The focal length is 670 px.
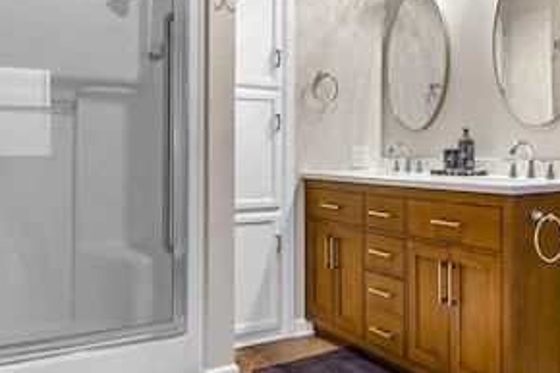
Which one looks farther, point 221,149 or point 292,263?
point 292,263

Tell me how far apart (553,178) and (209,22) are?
160cm

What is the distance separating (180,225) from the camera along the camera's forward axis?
299cm

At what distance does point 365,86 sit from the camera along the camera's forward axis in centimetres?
371

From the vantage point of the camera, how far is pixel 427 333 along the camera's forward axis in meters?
2.72

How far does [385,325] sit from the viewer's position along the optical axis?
2977mm

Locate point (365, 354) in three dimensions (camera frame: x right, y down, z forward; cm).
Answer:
(42, 79, 321)

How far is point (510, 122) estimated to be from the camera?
9.66ft

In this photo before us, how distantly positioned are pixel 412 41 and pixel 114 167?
66.0 inches

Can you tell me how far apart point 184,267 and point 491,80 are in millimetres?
1639

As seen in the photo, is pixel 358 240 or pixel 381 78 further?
pixel 381 78

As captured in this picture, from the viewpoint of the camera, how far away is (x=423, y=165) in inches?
137

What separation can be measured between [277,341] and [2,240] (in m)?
1.44

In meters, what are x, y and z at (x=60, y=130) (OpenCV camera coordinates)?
(-0.83, -0.23, 2.78)

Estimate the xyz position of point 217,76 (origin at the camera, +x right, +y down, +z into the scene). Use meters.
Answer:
(-0.26, -0.47, 2.88)

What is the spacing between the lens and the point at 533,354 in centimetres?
234

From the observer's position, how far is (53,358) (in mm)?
2793

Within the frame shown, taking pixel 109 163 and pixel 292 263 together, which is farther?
pixel 292 263

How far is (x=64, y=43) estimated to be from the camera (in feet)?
9.04

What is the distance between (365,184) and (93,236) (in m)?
1.15

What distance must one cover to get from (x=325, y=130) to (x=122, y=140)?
1.15 meters
